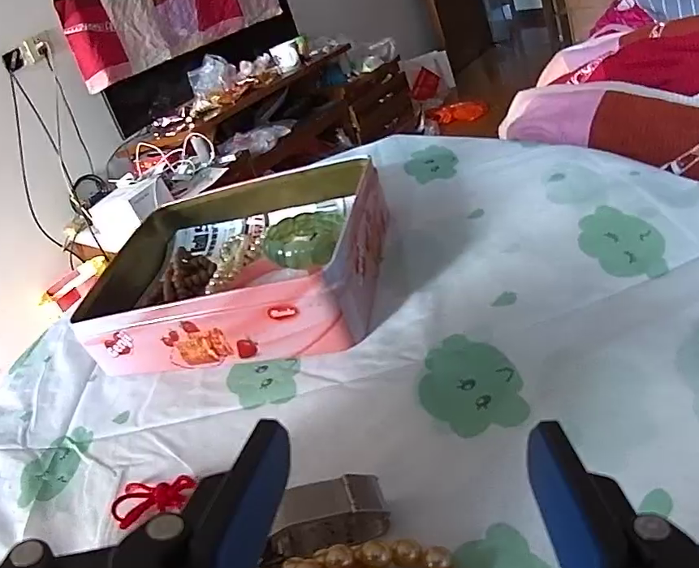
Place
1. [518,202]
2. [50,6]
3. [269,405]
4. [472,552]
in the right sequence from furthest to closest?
[50,6] > [518,202] > [269,405] > [472,552]

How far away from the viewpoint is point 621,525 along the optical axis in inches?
2.73

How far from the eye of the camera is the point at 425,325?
25.3 centimetres

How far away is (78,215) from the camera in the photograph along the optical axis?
142.1 cm

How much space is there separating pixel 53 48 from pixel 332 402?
5.360ft

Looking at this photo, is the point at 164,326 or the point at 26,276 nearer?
the point at 164,326

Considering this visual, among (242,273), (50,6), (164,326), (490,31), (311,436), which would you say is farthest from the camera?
(490,31)

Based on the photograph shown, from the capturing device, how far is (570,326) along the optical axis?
21.1 cm

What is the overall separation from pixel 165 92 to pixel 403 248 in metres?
1.501

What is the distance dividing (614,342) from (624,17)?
1.185 meters

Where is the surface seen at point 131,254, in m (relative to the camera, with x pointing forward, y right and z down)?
(0.372, -0.175, -0.025)

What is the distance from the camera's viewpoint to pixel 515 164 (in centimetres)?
34.9

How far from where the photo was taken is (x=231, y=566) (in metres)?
0.075

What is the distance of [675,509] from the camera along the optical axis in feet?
0.408

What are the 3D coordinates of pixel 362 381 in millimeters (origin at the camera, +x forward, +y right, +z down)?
(236, 6, 47)

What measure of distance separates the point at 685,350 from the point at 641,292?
0.142ft

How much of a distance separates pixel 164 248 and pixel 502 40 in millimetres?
3974

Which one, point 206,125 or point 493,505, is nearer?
point 493,505

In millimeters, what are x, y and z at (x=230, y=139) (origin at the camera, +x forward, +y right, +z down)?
(1486, -379, -449)

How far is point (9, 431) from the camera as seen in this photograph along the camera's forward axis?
292 millimetres

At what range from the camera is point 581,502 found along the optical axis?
0.078 meters

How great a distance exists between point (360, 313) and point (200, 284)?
0.149 meters
